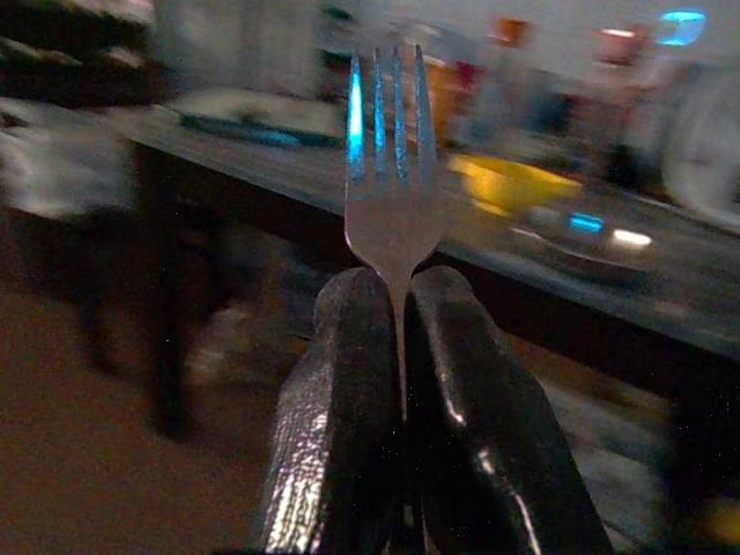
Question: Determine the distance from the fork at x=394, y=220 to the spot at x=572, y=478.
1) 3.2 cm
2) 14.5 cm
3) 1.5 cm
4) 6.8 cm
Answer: 4

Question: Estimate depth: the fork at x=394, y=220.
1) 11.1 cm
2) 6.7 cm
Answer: 1

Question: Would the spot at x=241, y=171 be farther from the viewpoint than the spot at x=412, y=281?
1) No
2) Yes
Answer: 2

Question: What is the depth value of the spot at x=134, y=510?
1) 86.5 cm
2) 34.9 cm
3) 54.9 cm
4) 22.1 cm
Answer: 1

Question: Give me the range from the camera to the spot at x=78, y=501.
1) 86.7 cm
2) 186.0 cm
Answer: 1

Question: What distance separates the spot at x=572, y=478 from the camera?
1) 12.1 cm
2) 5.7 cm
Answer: 2

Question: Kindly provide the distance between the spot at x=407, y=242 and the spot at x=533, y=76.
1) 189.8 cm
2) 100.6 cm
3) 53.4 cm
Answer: 2

